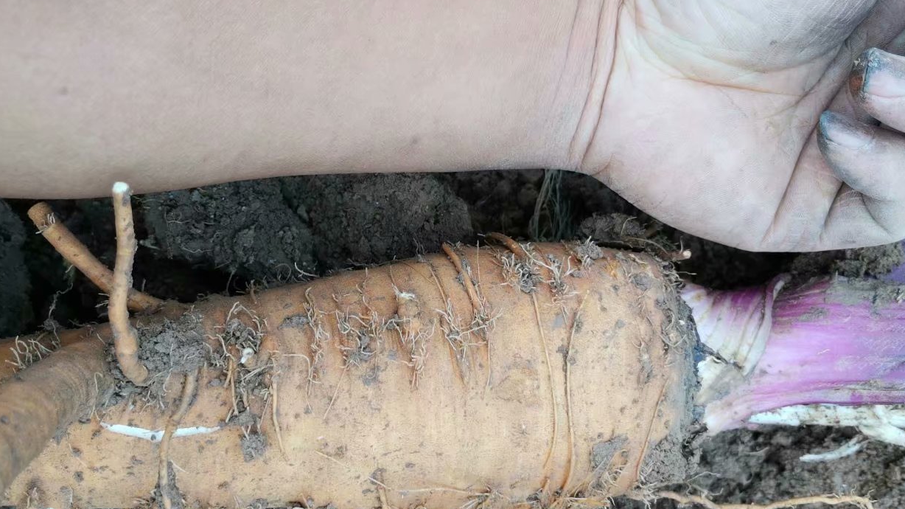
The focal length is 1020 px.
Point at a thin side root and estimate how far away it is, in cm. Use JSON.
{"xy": [765, 507], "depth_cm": 28.9}
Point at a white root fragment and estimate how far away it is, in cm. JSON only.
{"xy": [863, 420], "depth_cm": 28.4}
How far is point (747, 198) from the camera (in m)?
0.273
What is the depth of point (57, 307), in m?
0.306
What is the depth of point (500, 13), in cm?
26.3
